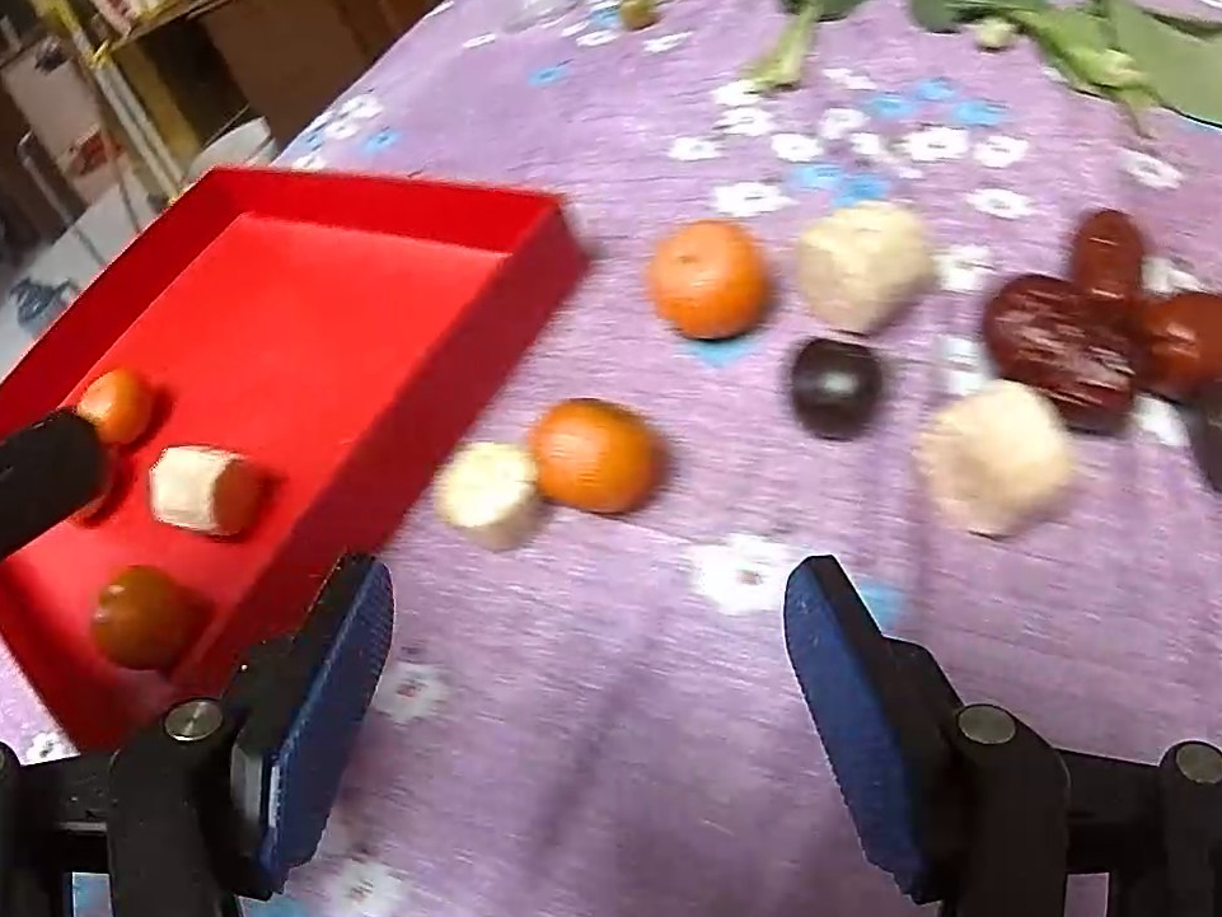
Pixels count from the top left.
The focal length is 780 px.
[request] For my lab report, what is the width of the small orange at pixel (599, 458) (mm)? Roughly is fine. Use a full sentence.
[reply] The real width of the small orange at pixel (599, 458) is roughly 35 mm.
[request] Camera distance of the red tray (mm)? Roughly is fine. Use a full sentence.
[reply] The red tray sits 306 mm from the camera.
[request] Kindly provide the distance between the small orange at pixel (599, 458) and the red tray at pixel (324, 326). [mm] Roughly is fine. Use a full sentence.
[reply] In the real scene, the small orange at pixel (599, 458) and the red tray at pixel (324, 326) are separated by 164 mm, point to point.
